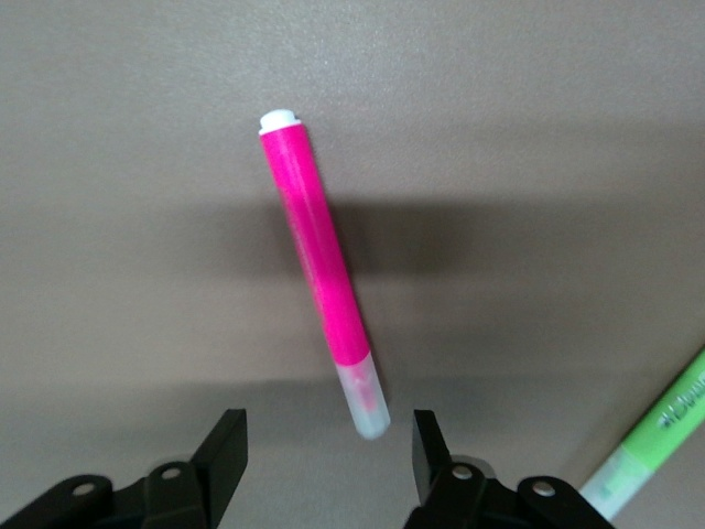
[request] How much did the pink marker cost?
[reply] The photo can't show that.
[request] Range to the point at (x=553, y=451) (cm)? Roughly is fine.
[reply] 20cm.
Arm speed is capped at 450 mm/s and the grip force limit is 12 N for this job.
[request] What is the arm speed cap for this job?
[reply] The arm speed is capped at 450 mm/s.
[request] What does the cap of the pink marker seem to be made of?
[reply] Translucent plastic
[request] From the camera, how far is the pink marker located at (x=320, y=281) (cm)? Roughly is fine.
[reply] 16cm.
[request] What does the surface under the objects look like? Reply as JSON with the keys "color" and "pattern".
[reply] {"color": "grey", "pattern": "plain"}
